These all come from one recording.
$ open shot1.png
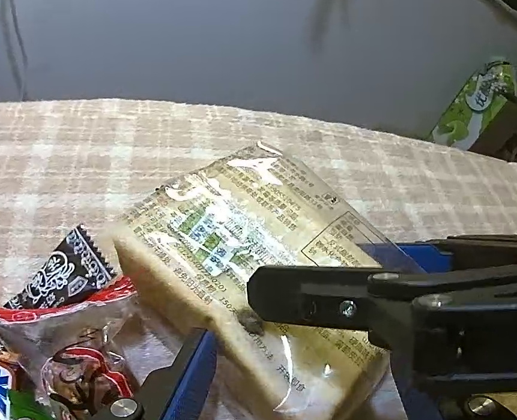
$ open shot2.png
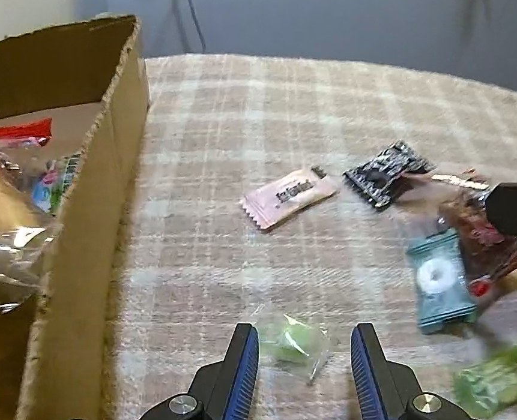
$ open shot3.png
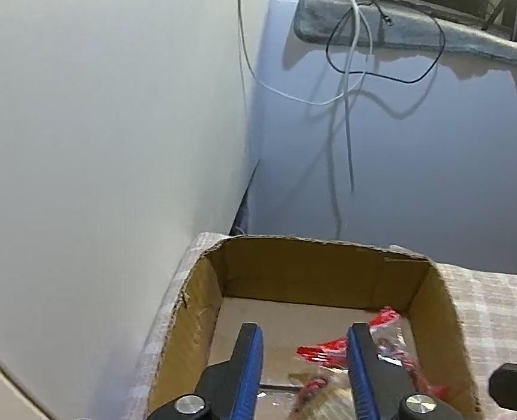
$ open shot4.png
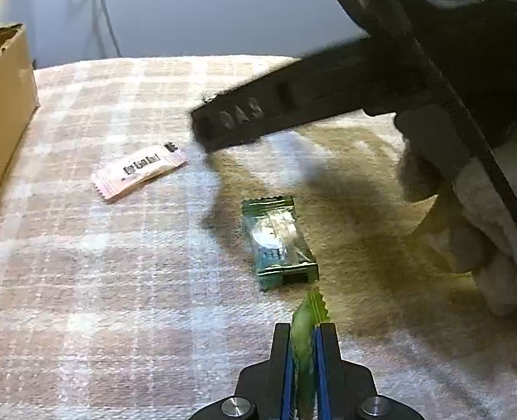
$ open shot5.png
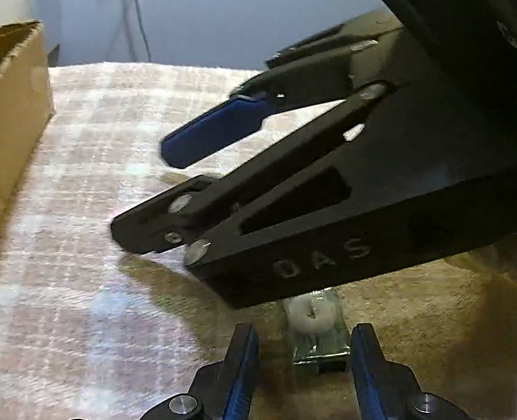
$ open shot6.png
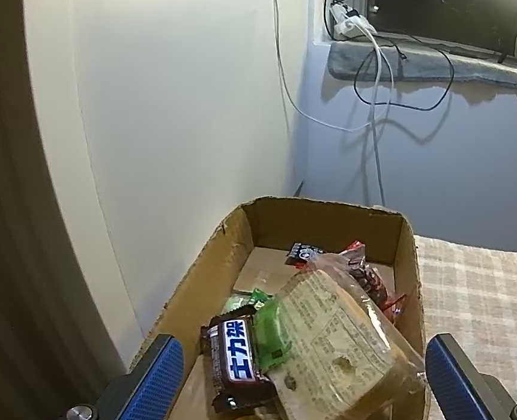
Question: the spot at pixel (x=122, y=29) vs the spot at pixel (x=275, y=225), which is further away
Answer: The spot at pixel (x=275, y=225)

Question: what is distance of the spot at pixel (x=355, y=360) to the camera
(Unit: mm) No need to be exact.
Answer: 192mm

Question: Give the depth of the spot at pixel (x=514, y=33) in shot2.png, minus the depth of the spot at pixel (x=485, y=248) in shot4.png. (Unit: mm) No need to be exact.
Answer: 465mm

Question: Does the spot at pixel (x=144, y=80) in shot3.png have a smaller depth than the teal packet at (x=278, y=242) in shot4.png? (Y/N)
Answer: N

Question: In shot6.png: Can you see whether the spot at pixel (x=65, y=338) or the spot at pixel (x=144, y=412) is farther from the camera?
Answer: The spot at pixel (x=65, y=338)

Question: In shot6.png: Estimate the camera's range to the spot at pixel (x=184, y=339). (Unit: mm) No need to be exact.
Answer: 258mm

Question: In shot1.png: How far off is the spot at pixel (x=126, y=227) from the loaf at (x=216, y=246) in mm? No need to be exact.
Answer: 36mm

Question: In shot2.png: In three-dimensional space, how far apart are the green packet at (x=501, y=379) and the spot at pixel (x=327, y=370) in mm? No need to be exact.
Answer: 75mm

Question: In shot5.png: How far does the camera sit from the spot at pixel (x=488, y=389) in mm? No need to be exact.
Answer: 120mm

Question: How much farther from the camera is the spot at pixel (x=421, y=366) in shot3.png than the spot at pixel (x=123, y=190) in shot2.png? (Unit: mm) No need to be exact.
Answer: 60mm

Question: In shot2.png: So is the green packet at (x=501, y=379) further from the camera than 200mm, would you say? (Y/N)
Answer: N

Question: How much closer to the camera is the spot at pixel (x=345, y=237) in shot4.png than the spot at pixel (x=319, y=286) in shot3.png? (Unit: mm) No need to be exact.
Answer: 110mm

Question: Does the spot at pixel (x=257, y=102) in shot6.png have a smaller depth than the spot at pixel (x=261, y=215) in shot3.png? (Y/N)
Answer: Y

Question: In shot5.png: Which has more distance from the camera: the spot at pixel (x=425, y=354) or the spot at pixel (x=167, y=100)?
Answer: The spot at pixel (x=167, y=100)

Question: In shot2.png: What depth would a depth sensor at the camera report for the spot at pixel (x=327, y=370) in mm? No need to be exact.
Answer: 127mm

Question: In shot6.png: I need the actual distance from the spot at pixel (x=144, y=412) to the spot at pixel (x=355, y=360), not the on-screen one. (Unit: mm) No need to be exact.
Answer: 143mm

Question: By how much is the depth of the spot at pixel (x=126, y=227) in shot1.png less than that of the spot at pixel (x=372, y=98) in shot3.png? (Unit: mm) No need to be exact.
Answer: 495mm

